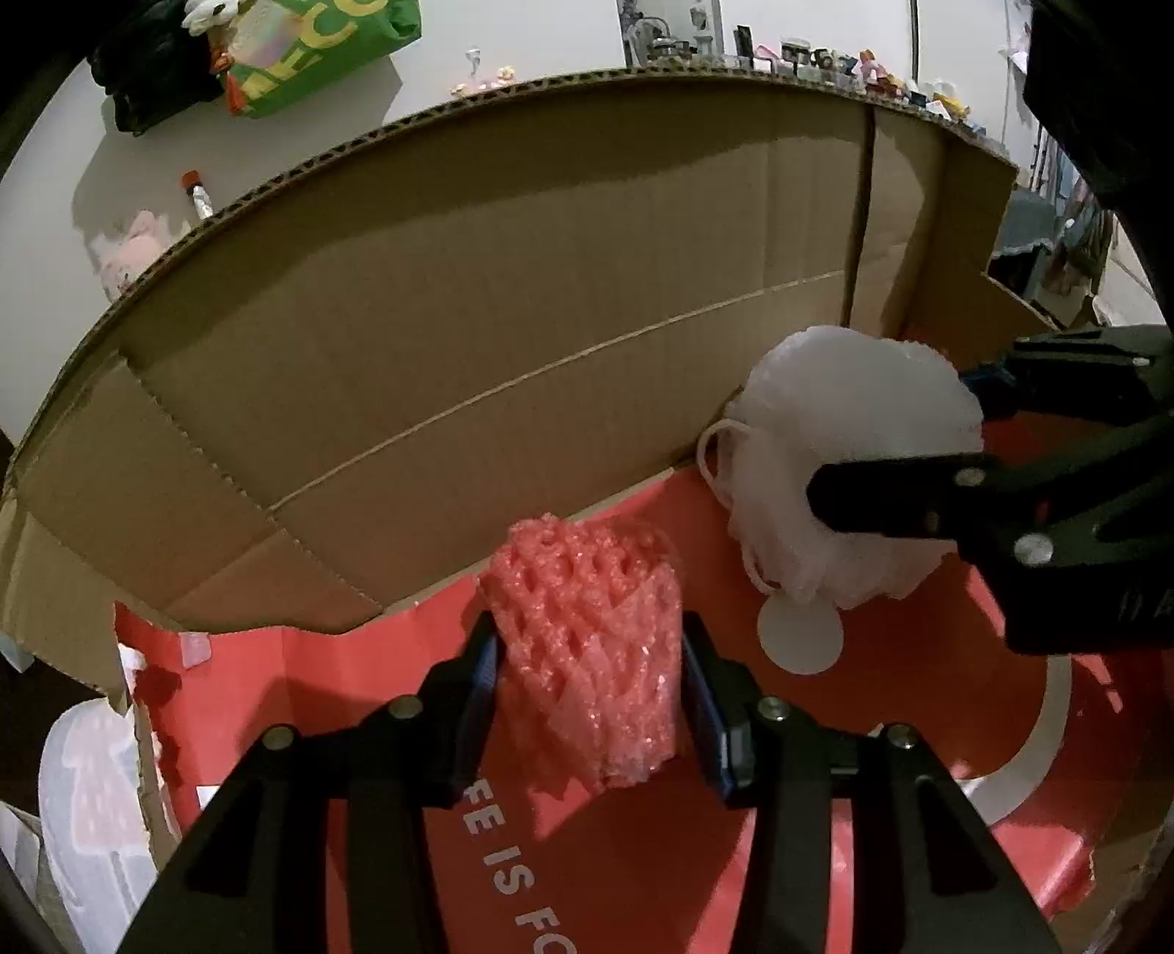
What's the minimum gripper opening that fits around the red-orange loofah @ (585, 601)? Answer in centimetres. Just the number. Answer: 3.8
